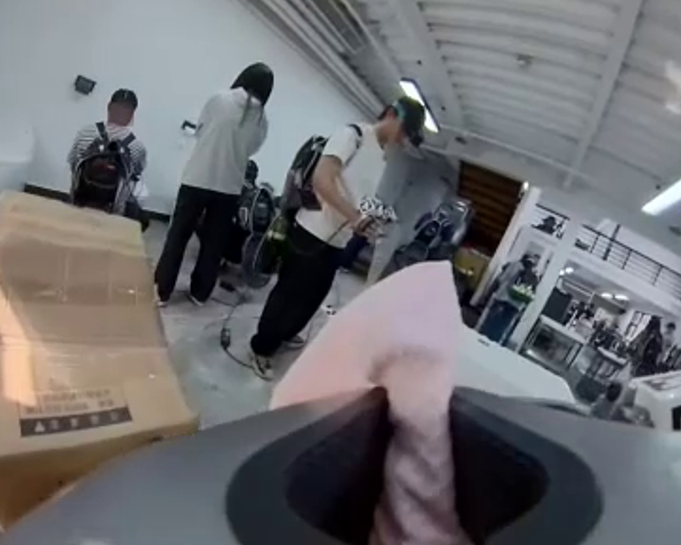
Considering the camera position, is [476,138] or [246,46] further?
[476,138]

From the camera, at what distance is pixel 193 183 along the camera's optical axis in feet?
4.81

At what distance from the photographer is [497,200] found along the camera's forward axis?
415.6cm

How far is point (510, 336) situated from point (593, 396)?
58.91 inches

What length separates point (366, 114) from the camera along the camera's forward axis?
13.075 feet

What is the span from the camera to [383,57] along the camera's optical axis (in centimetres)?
258.8

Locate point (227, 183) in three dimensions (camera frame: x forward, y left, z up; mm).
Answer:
(1565, 656, 492)

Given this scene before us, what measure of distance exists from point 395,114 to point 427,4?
1.50 metres

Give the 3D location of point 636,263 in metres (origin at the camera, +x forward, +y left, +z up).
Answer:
(2.997, -4.611, 0.066)

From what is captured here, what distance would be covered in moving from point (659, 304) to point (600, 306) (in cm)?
97.6

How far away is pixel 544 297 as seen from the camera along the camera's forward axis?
338.9 cm

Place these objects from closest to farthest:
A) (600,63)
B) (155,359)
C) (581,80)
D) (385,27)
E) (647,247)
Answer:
(155,359)
(600,63)
(581,80)
(385,27)
(647,247)

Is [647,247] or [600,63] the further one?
[647,247]

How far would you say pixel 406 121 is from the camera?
1247 millimetres

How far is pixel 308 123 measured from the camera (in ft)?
11.26

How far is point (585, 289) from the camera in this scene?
139.32 inches

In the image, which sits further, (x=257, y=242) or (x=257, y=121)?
(x=257, y=242)

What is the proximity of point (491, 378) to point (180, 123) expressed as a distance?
3307 millimetres

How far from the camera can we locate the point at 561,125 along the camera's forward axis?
2175 mm

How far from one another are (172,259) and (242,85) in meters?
1.05

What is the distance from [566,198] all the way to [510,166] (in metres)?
0.96

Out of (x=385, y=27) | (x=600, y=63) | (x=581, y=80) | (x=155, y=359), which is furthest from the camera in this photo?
(x=385, y=27)

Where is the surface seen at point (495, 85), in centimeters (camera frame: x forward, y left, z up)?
(225.3, -151.2, 192.4)
